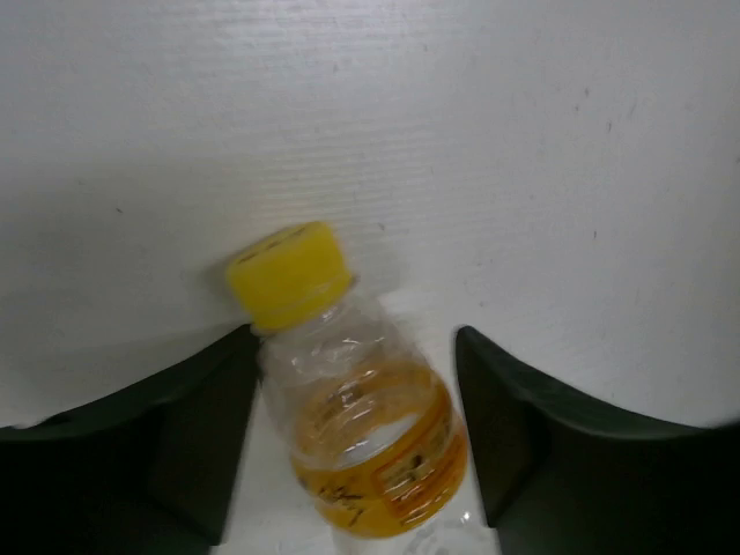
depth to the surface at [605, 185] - 18.3 cm
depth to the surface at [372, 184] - 14.8 cm
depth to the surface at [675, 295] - 22.0 cm
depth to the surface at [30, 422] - 13.4 cm
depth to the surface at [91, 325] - 13.2 cm
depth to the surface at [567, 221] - 18.1 cm
